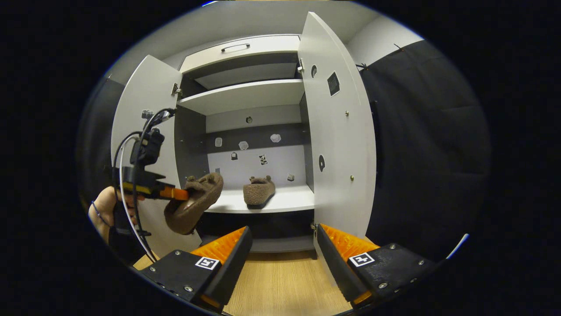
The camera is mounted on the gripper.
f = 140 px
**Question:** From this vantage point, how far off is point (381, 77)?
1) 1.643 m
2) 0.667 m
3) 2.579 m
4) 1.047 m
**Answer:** 2

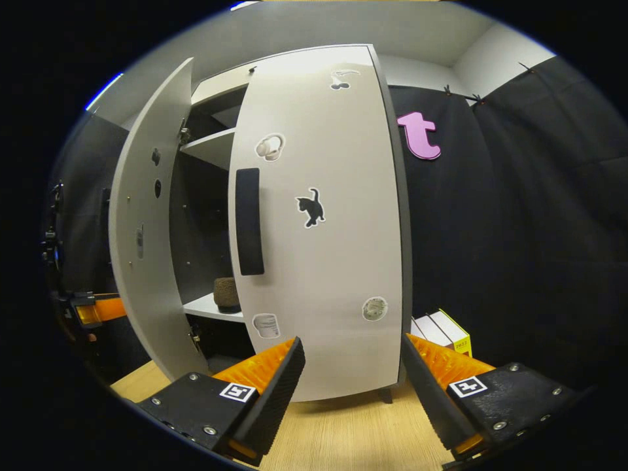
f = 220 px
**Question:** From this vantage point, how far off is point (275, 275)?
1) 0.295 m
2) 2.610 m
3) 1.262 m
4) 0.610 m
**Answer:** 1

